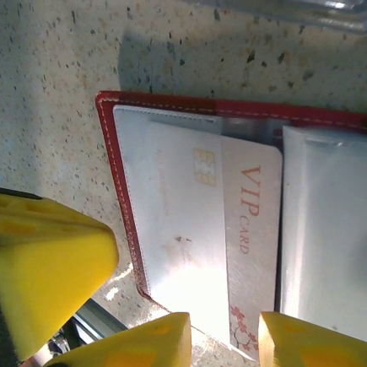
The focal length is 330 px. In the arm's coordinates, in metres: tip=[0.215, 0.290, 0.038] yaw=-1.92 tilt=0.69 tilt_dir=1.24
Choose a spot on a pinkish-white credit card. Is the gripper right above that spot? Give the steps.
Pinkish-white credit card: pixel (202, 228)
Spot straight below the gripper: (263, 291)
Error right in the picture ≈ -0.025 m
Error up in the picture ≈ 0.014 m
Picture right, in the arm's axes = (cos(yaw), sin(yaw)) = (cos(-1.92), sin(-1.92)) = (-0.342, -0.940)
Picture up, in the arm's axes = (-sin(yaw), cos(yaw)) = (0.940, -0.342)
Move = error right · picture right + error up · picture up = -0.025 · (-0.342, -0.940) + 0.014 · (0.940, -0.342) = (0.022, 0.019) m
Goal = tip + move = (0.215, 0.290) + (0.022, 0.019) = (0.237, 0.309) m
Length of the move = √(0.022² + 0.019²) = 0.029 m
Lined up (within 0.02 m)? 0.029 ≥ 0.02, so no
